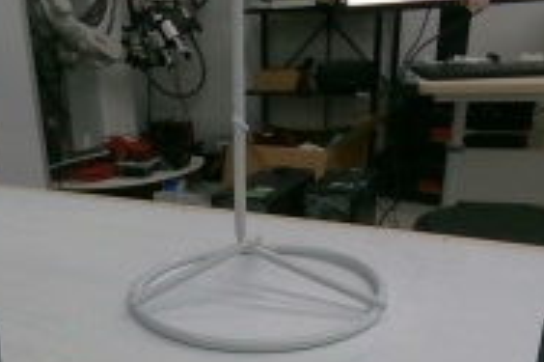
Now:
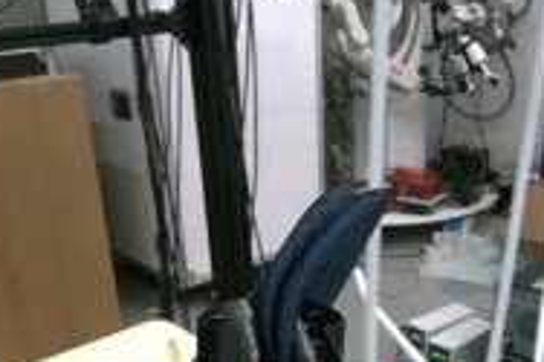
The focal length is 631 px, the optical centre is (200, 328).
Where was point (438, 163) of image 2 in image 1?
[149, 134]
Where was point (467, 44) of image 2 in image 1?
[160, 21]
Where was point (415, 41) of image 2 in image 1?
[114, 16]
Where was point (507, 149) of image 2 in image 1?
[207, 123]
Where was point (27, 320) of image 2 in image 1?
out of view
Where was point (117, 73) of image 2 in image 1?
out of view
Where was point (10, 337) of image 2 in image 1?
out of view
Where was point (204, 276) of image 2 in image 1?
out of view
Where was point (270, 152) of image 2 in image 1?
out of view
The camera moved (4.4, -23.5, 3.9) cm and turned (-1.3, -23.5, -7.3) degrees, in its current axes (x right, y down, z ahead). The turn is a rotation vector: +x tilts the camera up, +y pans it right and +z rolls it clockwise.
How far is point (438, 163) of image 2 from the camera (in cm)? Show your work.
Match in image 1: (149, 134)
Lens distortion: small
Corrected for the turn = (149, 134) rotated by (1.3, 23.5, 7.3) degrees = (445, 118)
Parallax in y = 118 - 163 = -45 px
Pixels from centre = 118 - 328 = -210 px
Depth = (focal length * move down - pixels from centre * move ahead) / parallax = (631 * (-23.5) - (-210) * 3.9) / (-45) = (-14828.5 - (-819)) / (-45) = -14009.5 / (-45) = 311.3 cm
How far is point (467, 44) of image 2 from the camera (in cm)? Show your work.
Match in image 1: (160, 21)
Lens distortion: small
Corrected for the turn = (160, 21) rotated by (1.3, 23.5, 7.3) degrees = (474, -6)
Parallax in y = -6 - 44 = -50 px
Pixels from centre = -6 - 328 = -334 px
Depth = (focal length * move down - pixels from centre * move ahead) / parallax = (631 * (-23.5) - (-334) * 3.9) / (-50) = (-14828.5 - (-1302.6)) / (-50) = -13525.9 / (-50) = 270.5 cm
